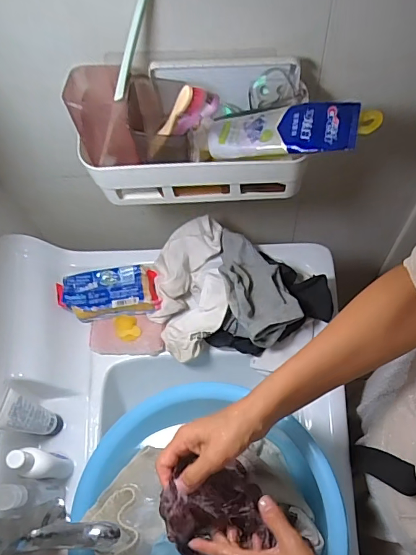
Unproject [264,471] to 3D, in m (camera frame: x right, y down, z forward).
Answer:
(0.075, 0.260, 0.512)

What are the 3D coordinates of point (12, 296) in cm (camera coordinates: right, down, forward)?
(-27.8, 4.4, 66.6)

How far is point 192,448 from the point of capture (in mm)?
391

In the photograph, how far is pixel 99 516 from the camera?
1.721 feet

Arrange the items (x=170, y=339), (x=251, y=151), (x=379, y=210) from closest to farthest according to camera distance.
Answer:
(x=251, y=151) → (x=170, y=339) → (x=379, y=210)

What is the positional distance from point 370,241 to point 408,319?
0.45 meters

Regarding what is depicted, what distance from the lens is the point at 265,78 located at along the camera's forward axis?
0.56 metres

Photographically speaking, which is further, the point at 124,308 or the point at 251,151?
the point at 124,308

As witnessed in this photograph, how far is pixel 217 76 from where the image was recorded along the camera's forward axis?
55.5 cm

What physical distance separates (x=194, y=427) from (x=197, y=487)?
61mm

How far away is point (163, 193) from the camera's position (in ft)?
1.88

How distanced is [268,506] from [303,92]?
462 millimetres

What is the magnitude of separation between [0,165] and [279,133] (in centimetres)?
40.1

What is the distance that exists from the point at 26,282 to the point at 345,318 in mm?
481

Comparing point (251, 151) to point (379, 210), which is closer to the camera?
point (251, 151)

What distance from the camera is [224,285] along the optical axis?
2.031ft

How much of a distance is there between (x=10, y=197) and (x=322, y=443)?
1.920 ft

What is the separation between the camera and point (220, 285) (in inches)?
24.97

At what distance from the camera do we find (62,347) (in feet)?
2.23

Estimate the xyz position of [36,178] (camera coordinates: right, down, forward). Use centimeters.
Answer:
(-24.2, -11.9, 72.0)

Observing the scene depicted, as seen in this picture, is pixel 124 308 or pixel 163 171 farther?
pixel 124 308

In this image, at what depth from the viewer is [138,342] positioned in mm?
655

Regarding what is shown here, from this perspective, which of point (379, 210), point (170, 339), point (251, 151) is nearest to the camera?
point (251, 151)
